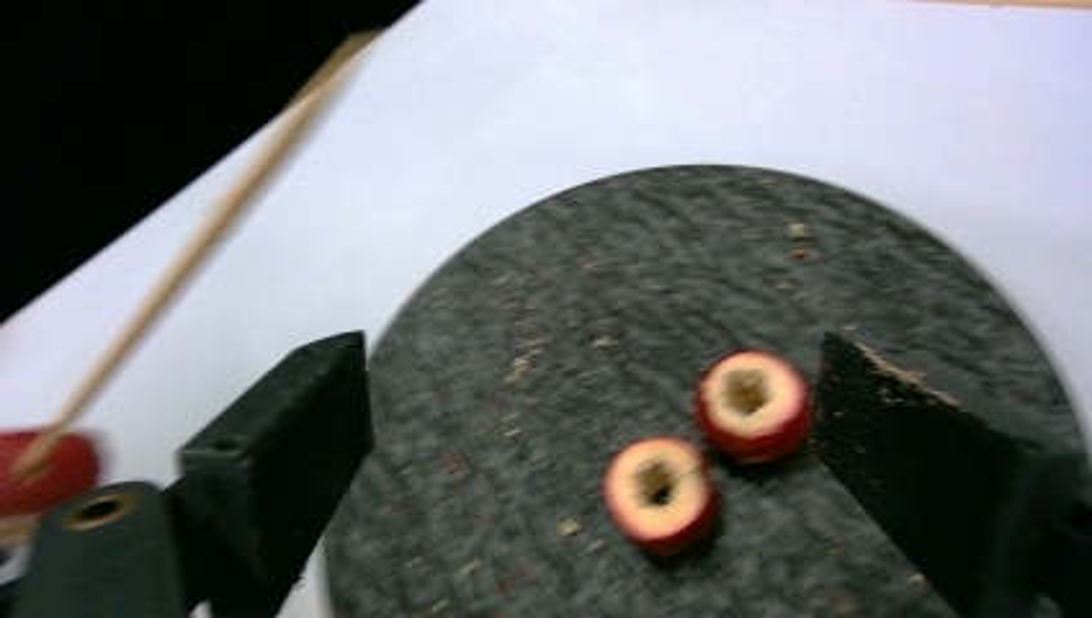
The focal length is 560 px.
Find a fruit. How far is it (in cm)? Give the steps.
Pixel: (753, 397)
Edges: (753, 351), (753, 462)
Span in pixels = 462 - 351 = 111 px
Physical span ~ 3.0 cm
Distance from the camera = focal length * physical span / span in pixels = 560 * 3.0 / 111 = 15.1 cm
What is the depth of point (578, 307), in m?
0.209
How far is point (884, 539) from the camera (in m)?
0.132
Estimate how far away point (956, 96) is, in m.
0.221
